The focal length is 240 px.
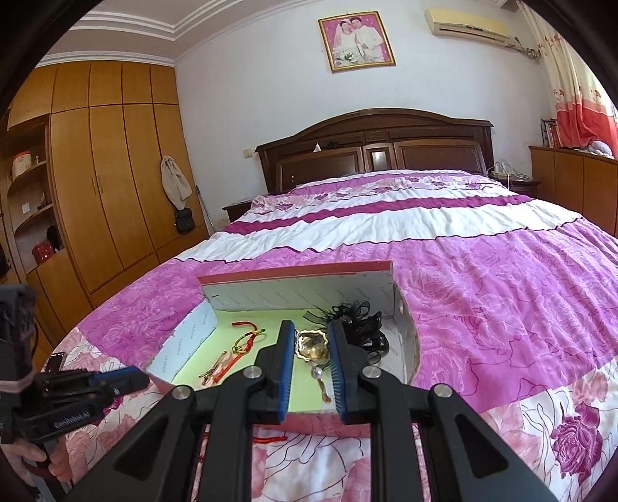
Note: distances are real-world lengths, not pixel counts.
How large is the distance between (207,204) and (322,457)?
2609 millimetres

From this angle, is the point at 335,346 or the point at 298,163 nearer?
the point at 335,346

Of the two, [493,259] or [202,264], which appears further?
[202,264]

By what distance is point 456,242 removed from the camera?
0.429m

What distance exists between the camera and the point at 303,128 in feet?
5.775

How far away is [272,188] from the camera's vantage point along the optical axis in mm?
2026

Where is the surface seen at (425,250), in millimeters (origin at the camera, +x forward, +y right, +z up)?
(427, 228, 35)

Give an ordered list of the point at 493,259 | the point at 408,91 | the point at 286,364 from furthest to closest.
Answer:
1. the point at 408,91
2. the point at 493,259
3. the point at 286,364

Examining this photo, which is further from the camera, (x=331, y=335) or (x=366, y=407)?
(x=331, y=335)

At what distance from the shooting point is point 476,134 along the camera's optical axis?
1.323 meters

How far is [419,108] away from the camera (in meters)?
1.423

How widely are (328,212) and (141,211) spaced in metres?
1.744

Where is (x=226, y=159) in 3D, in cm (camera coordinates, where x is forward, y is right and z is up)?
(206.0, -81.2, 107.6)

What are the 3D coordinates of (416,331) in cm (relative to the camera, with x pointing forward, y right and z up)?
(18.6, 9.3, -5.5)

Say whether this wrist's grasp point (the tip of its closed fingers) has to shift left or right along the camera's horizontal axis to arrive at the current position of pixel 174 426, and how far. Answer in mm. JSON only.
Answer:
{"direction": "left", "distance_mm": 38}

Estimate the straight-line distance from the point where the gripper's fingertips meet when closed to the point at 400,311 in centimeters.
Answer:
14.9

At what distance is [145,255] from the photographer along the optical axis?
67.33 inches

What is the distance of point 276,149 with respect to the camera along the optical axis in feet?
6.133

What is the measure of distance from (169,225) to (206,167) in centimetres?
72.2

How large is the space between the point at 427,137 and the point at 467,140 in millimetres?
346

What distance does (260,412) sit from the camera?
63mm

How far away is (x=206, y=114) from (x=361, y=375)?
2.644m

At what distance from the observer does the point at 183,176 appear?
202.8 centimetres

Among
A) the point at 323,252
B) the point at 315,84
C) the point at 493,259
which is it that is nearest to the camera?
the point at 493,259

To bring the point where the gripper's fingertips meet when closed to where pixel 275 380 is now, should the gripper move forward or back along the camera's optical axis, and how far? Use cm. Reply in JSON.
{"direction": "back", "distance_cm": 5.6}

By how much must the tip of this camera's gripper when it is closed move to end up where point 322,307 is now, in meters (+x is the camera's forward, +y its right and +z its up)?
(0.167, 0.015, -0.013)

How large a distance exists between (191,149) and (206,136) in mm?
253
